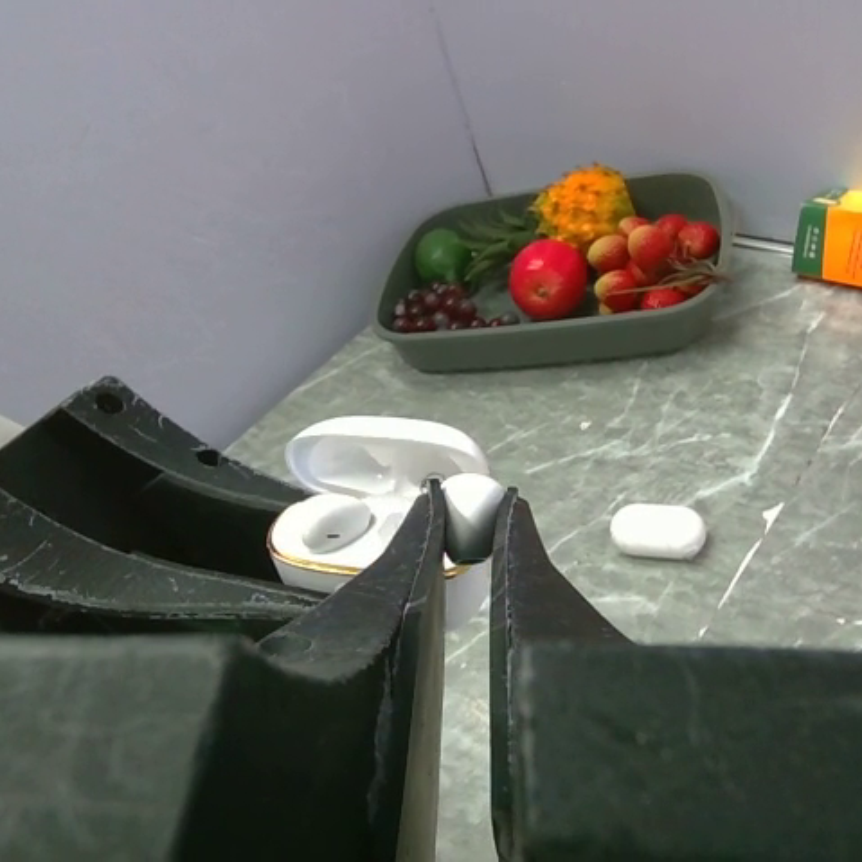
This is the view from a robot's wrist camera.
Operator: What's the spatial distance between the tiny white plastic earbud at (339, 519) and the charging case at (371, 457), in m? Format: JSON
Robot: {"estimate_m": 0.018}
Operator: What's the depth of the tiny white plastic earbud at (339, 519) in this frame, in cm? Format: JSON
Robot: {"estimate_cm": 17.2}
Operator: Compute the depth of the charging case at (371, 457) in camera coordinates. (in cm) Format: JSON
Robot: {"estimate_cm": 18.0}
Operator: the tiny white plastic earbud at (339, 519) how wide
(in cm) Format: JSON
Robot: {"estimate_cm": 1.7}
